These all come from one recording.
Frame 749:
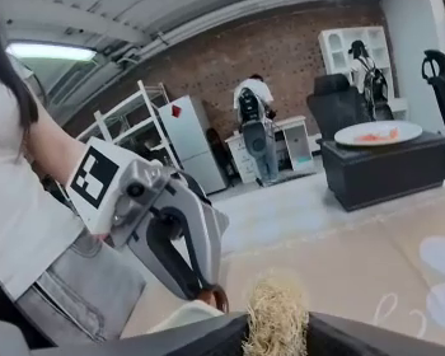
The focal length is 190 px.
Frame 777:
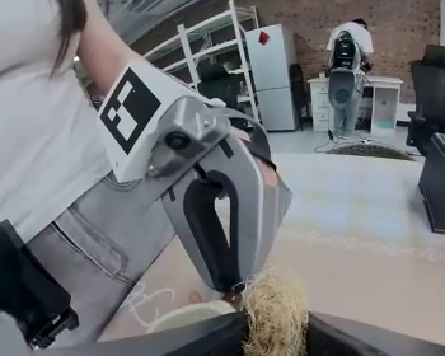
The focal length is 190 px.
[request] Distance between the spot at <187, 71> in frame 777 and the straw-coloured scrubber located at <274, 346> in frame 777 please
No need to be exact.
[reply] 4.1 meters
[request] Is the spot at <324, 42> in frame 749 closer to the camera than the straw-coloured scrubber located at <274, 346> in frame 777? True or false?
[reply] false
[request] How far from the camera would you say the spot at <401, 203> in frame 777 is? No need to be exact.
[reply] 0.2 meters
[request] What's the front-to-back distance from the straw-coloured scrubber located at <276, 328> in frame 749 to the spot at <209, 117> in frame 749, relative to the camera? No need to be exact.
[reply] 3.3 meters
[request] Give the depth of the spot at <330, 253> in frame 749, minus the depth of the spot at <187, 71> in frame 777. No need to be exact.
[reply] -3.3 meters
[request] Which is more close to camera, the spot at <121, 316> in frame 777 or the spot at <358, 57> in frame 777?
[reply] the spot at <121, 316> in frame 777
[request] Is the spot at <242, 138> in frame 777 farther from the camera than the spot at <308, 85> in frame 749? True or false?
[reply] false
